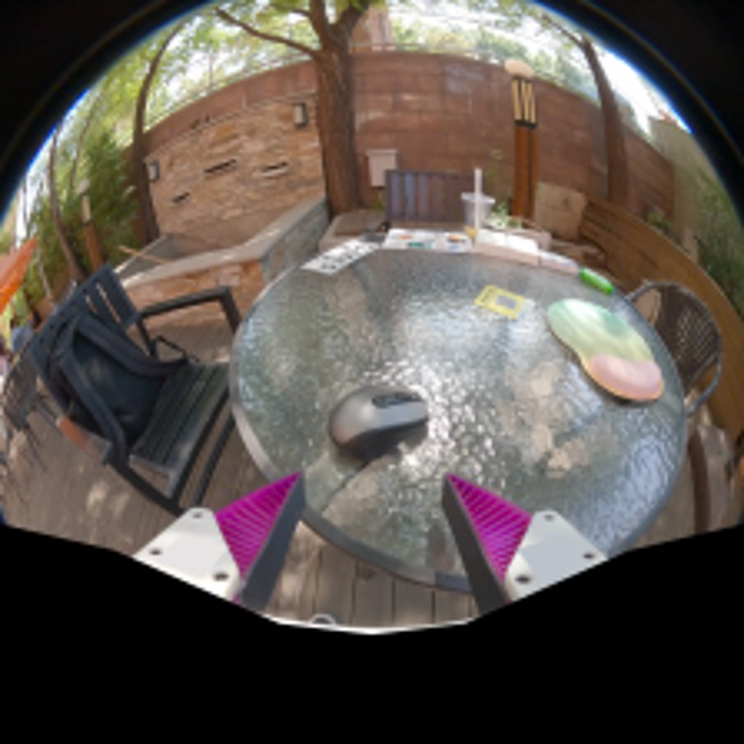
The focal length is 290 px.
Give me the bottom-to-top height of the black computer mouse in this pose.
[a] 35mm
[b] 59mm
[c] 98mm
a

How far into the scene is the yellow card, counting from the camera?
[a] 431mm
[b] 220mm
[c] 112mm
a

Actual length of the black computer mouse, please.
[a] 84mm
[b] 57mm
a

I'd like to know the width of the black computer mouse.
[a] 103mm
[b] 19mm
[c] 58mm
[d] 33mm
c

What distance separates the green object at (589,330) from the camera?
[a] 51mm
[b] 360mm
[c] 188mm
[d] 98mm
b

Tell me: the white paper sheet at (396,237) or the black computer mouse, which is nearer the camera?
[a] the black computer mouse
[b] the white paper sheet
a

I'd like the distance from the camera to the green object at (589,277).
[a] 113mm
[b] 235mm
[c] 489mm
c

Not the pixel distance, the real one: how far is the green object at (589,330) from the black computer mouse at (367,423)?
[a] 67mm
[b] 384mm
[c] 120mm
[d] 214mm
b

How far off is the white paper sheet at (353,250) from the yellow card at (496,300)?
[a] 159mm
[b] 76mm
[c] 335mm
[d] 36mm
c

